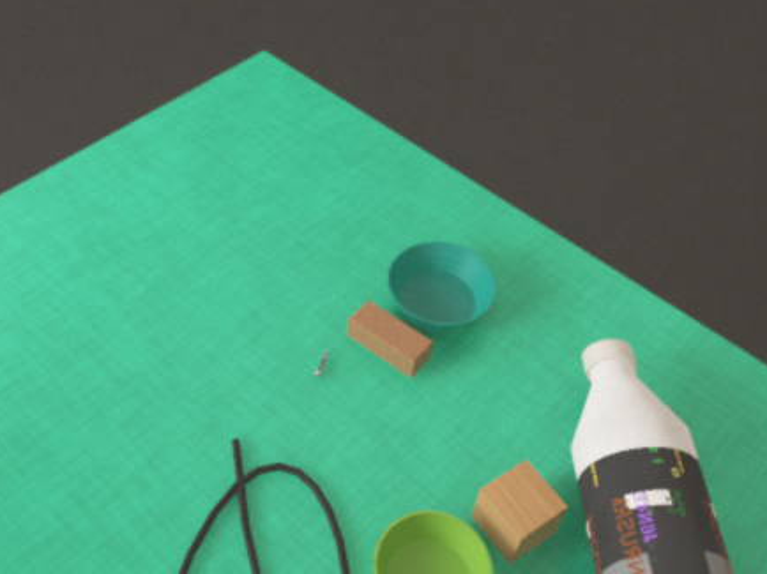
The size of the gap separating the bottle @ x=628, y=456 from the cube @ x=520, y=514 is 1.0 cm.
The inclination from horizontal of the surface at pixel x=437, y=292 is 0°.
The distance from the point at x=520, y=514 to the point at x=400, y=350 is 12.9 cm.
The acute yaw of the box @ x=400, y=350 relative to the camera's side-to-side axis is 37°.
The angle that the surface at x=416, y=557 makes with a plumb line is 90°.
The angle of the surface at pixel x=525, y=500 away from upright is 90°.
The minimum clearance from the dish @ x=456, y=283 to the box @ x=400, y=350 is 0.7 cm.
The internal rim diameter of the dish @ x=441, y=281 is 7.1 cm.
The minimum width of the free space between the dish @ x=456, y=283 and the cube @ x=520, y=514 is 10.5 cm.
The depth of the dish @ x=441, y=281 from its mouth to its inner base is 2.0 cm.
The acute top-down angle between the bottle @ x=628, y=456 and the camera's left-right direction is 88°.
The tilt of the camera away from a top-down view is 40°.
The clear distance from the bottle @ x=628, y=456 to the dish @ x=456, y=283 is 6.7 cm.
